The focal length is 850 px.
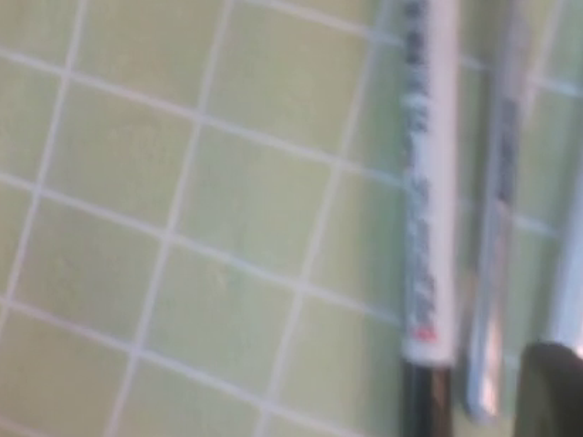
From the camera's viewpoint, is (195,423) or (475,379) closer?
(475,379)

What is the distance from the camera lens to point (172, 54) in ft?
0.907

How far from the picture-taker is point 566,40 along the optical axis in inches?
9.79

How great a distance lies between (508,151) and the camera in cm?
24.9

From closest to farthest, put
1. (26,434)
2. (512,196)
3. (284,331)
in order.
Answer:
(512,196) → (284,331) → (26,434)

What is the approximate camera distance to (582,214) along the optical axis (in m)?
0.241

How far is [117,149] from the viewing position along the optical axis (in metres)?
0.282

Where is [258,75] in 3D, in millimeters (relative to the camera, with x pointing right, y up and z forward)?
(-10, 45, 270)

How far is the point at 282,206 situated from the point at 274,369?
52 millimetres

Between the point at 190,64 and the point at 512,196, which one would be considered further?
the point at 190,64

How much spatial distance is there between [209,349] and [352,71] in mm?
100

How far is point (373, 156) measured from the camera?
0.861 feet

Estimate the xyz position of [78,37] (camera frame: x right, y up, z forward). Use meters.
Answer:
(-0.069, 0.059, 0.284)

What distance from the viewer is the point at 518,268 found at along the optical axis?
0.254m

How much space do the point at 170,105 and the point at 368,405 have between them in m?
0.114

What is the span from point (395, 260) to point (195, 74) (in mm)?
87

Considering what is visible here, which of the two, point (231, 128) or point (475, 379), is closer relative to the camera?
point (475, 379)

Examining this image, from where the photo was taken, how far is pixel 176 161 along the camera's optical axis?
0.277 meters

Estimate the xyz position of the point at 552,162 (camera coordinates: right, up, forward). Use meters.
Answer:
(0.076, 0.016, 0.251)

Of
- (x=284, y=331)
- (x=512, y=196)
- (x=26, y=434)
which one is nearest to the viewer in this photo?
(x=512, y=196)

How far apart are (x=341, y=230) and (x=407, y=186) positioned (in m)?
0.027

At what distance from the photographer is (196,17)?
274mm

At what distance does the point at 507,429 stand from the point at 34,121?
0.594 ft
